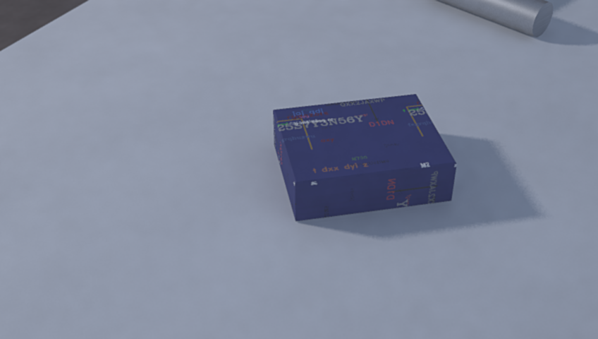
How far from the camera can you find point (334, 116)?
17.23 inches

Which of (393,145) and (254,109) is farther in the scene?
(254,109)

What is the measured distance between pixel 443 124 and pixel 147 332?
22.8cm

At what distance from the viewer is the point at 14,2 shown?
2.192m

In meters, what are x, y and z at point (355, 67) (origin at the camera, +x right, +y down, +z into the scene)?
(0.039, -0.071, 0.534)

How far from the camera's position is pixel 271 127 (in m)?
0.477

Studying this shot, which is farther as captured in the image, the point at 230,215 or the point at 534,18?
the point at 534,18

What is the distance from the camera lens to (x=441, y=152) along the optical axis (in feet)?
1.344

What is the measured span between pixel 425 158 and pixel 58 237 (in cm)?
19.6

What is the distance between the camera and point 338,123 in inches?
17.01

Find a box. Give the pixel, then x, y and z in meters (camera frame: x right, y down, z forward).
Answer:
(361, 157), at (0.033, -0.007, 0.407)

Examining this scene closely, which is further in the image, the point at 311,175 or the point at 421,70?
the point at 421,70

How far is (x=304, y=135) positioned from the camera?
1.388 ft

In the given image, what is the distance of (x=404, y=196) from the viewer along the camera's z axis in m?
0.410

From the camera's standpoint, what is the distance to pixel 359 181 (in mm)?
398

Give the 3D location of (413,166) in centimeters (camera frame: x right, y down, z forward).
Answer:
(6.0, -0.2, 40.1)

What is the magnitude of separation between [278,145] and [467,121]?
0.413 feet

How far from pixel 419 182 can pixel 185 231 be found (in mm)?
126
